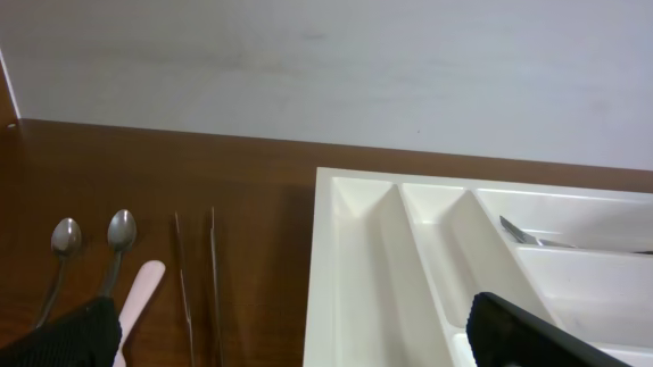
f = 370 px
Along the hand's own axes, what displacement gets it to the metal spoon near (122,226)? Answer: You'd move 17.7 centimeters left, 13.1 centimeters down and 24.4 centimeters forward.
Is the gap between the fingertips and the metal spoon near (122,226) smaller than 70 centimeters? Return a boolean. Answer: True
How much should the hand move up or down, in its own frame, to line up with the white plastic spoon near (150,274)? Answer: Move 14.9 centimeters down.
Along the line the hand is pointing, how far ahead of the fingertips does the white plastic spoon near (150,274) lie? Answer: The white plastic spoon near (150,274): 19.2 centimeters.
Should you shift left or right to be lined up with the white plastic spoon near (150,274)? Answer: From what I can see, left.
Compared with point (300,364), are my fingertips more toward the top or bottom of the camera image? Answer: The fingertips are closer to the top edge than point (300,364).
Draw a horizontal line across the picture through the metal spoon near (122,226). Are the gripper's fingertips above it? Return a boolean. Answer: False.
